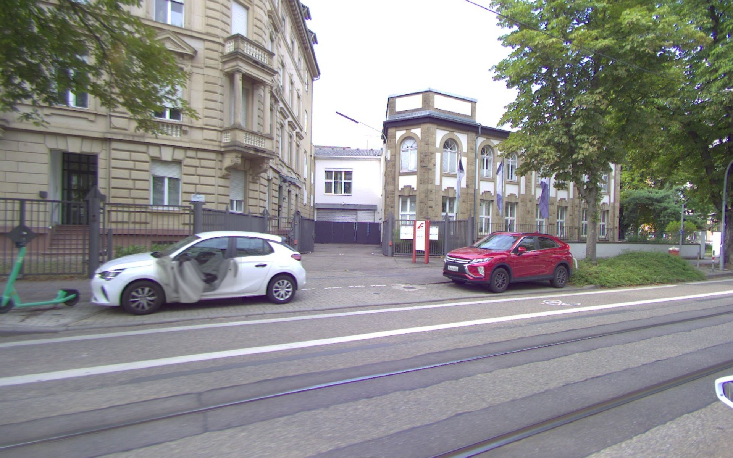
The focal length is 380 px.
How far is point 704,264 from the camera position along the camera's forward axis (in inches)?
734

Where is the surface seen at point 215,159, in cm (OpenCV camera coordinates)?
(-689, -310, 1682)

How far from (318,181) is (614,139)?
30057 mm

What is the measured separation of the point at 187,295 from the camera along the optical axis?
23.3 ft

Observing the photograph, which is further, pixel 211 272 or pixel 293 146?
pixel 293 146

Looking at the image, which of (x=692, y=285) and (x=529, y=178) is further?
(x=529, y=178)

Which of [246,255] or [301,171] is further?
[301,171]

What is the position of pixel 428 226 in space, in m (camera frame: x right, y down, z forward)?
(2.94, -0.23, 18.84)

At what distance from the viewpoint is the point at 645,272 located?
545 inches

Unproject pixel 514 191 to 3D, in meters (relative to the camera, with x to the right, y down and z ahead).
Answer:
(10.19, -2.73, 26.38)

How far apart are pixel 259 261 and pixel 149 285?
1.97 metres

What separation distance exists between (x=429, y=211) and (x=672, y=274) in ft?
38.6

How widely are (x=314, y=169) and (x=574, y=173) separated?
29.6m

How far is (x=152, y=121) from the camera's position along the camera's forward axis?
841 centimetres

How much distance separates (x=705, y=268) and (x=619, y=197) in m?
21.3

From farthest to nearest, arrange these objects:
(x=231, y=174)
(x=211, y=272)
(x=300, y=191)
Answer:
1. (x=300, y=191)
2. (x=231, y=174)
3. (x=211, y=272)

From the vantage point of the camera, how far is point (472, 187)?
24.3 meters

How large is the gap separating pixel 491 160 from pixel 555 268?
48.7ft

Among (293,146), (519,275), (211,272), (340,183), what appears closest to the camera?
(211,272)

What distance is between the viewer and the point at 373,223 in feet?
119

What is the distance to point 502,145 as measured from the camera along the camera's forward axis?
14.0 meters

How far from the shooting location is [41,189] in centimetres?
1391

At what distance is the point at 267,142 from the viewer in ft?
59.5
